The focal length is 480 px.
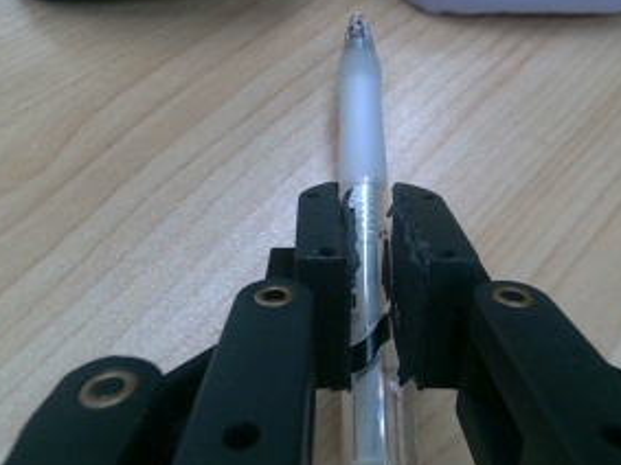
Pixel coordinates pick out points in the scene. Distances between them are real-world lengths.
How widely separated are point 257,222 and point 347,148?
0.101 ft

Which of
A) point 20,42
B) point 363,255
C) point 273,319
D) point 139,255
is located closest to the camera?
point 273,319

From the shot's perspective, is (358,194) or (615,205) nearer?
(358,194)

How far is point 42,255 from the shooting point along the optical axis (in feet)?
0.391

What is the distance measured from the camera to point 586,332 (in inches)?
4.57

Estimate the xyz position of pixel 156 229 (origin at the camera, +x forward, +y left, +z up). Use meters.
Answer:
(0.123, 0.039, 0.001)

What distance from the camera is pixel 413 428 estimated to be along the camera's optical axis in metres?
0.091

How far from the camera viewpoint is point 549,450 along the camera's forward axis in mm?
51

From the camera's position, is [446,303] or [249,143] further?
[249,143]

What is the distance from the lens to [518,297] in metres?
0.074

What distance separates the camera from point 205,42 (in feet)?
0.480

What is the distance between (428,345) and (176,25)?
0.406 feet

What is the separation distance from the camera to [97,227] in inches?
4.82

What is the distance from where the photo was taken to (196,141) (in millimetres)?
133

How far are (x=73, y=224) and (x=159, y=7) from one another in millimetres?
75

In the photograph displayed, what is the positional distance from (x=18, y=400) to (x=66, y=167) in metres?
0.058

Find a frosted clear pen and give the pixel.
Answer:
[360,123]

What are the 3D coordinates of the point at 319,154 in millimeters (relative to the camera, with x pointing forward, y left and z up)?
(132, -3, 22)
